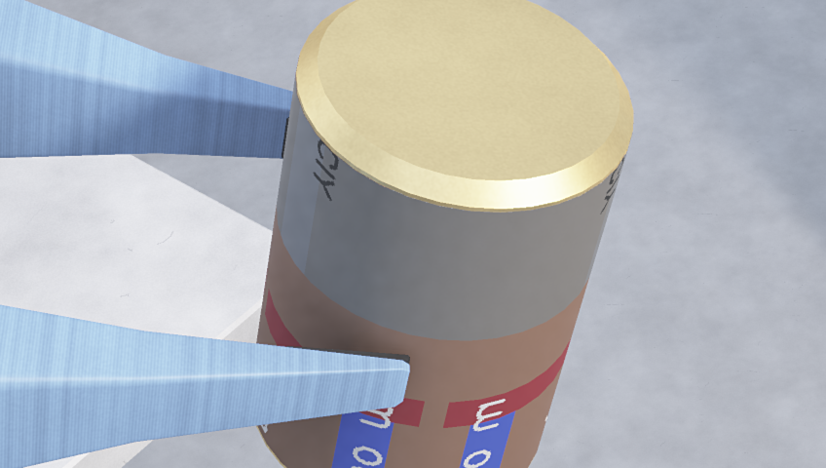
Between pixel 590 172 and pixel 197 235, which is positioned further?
pixel 197 235

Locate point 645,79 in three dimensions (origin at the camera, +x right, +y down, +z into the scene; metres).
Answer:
(0.274, -0.182, 2.388)

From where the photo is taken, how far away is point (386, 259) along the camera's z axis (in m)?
0.426

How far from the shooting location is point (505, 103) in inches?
16.95

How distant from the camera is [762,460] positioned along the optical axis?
6.391ft

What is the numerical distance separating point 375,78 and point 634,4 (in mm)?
2100

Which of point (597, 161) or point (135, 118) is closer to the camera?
point (597, 161)

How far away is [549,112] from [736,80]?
197.2cm

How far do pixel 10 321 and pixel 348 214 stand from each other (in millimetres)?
73

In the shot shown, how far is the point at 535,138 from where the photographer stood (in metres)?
0.424

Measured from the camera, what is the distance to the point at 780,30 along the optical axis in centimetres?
242.3

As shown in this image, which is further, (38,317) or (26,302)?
(26,302)

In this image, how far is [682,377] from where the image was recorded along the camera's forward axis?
2039 mm

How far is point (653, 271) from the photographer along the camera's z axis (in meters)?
2.154

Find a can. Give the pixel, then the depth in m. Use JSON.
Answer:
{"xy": [441, 221], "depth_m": 0.414}

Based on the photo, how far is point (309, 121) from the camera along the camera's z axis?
16.69 inches

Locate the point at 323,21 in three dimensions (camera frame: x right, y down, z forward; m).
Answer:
(-0.020, -0.047, 0.446)

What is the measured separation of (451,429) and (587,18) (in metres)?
2.062
